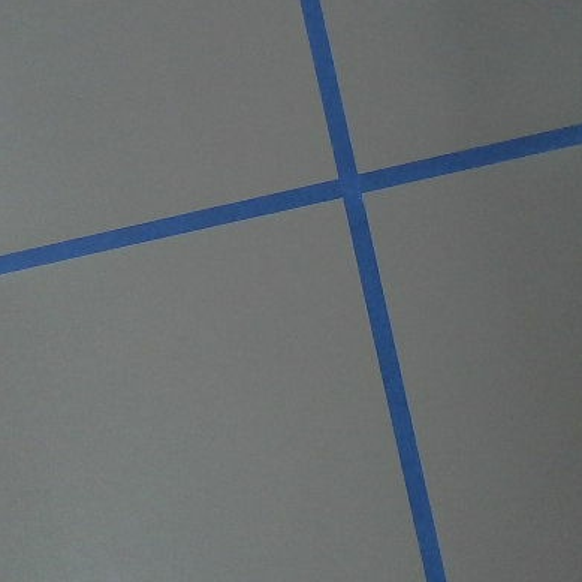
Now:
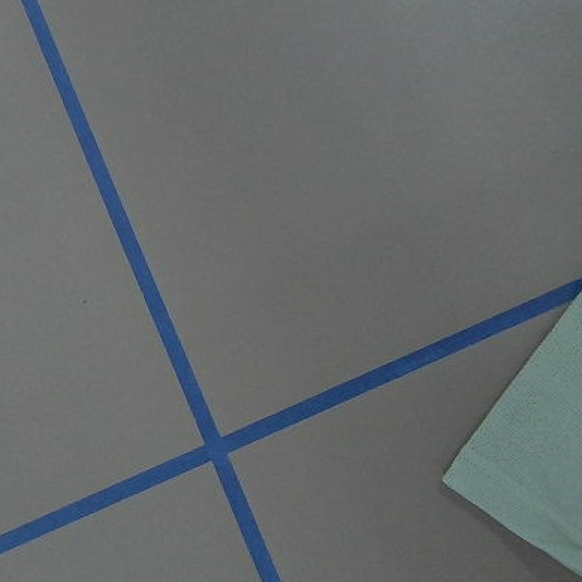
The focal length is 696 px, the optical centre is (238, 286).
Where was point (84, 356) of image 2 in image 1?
[220, 57]
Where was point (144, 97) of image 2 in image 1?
out of view
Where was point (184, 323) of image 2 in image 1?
[341, 39]
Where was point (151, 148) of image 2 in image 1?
out of view
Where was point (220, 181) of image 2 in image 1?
out of view
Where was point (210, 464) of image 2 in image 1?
[340, 201]
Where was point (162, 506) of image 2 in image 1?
[279, 236]
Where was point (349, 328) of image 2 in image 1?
[533, 77]
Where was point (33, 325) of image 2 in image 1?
[167, 12]
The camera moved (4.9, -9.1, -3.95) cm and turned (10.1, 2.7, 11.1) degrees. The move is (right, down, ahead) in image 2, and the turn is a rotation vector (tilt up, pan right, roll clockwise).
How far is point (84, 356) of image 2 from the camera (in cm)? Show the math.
Match in image 1: (220, 57)
Lens distortion: small
Corrected for the turn = (220, 57) rotated by (-10.1, -2.7, -11.1) degrees = (158, 196)
Disparity in y = 196 - 356 = -160 px
Pixels from centre = 196 - 286 = -90 px
Depth = (focal length * move down - pixels from centre * move ahead) / disparity = (696 * (-9.1) - (-90) * (-3.95)) / (-160) = (-6333.6 - 355.5) / (-160) = -6689.1 / (-160) = 41.8 cm
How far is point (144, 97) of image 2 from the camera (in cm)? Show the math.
Match in image 1: out of view, so can't triangulate
Depth ≈ 44.5 cm
